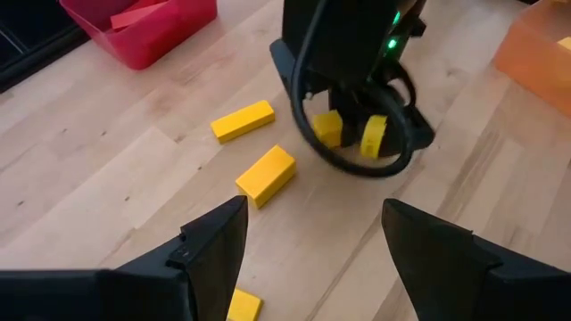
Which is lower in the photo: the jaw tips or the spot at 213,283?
the spot at 213,283

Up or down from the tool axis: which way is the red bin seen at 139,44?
up

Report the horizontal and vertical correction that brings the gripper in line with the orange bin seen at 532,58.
0.294 m to the right / 0.057 m up

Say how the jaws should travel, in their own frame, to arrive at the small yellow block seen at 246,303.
0.047 m to the left / 0.146 m down / 0.098 m forward

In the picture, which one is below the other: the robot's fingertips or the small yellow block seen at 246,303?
the small yellow block seen at 246,303

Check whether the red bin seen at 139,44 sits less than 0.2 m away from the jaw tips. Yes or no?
no

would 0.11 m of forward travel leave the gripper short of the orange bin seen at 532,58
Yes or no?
yes

